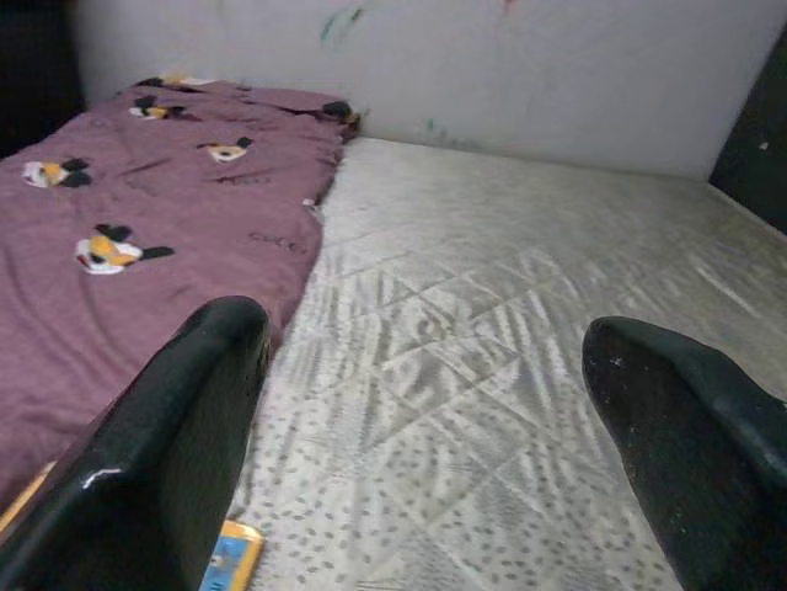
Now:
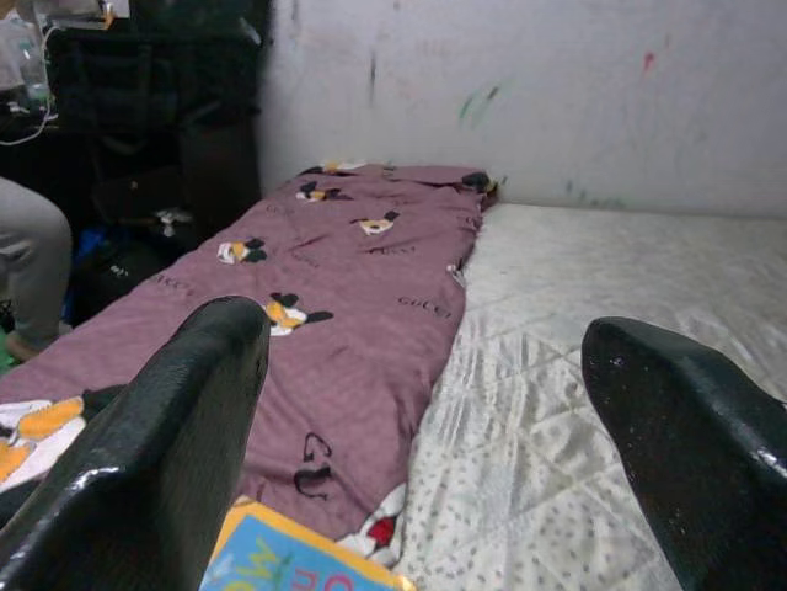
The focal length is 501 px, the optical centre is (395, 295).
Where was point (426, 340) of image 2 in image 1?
[278, 278]
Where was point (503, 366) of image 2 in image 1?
[358, 304]
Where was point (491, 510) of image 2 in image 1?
[341, 448]
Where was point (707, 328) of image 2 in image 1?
[543, 266]
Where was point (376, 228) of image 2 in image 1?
[227, 155]
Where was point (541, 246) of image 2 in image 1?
[401, 184]
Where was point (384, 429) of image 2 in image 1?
hidden
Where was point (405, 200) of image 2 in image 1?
[260, 125]
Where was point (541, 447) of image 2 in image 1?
[392, 384]
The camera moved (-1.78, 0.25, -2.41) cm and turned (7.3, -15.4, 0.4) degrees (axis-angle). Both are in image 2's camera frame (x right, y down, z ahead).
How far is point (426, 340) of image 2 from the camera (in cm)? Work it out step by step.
In image 1: (278, 278)
Lens distortion: small
Without the rotation = (278, 278) rotated by (-7.3, 15.4, -0.4) degrees = (415, 342)
Parallax in x = 415 - 426 = -11 px
Pixels from centre = 415 - 395 = 20 px
Depth = (focal length * move right - pixels from centre * move ahead) / parallax = (501 * (-1.78) - 20 * (-2.41)) / (-11) = (-891.78 - (-48.2)) / (-11) = -843.58 / (-11) = 76.7 cm
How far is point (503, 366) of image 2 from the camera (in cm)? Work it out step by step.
In image 1: (358, 304)
Lens distortion: small
Without the rotation = (358, 304) rotated by (-7.3, 15.4, -0.4) degrees = (495, 369)
Parallax in x = 495 - 503 = -8 px, too small to triangulate
Depth by eye ≈ 73.7 cm
